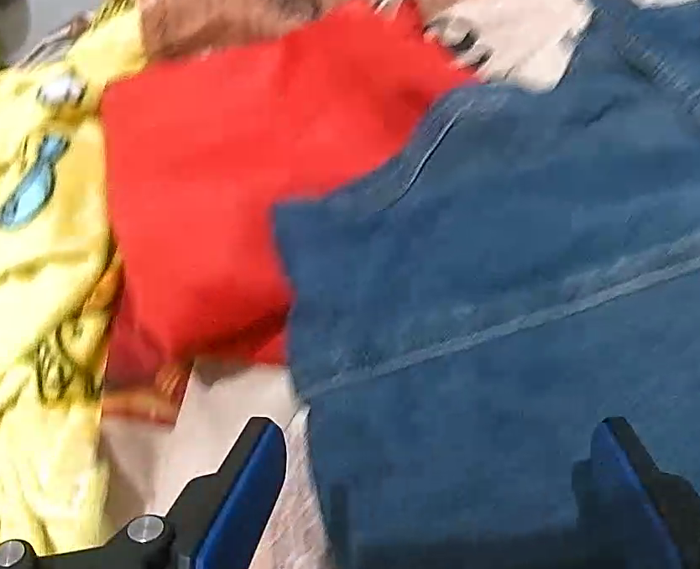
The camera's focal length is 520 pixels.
How far apart are the spot at (462, 74) and the red garment at (237, 190) in real space, point to point in mm? Just the number. Answer: 129
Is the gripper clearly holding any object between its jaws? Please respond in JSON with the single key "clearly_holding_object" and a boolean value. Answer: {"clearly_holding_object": false}
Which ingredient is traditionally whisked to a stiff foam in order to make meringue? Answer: Egg whites
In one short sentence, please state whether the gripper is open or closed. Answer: The gripper is open.
I'd like the distance from the camera to the red garment at (237, 190). (Unit: mm) Just the number. Answer: 261
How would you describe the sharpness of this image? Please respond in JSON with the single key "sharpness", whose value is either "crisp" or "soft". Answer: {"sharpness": "soft"}
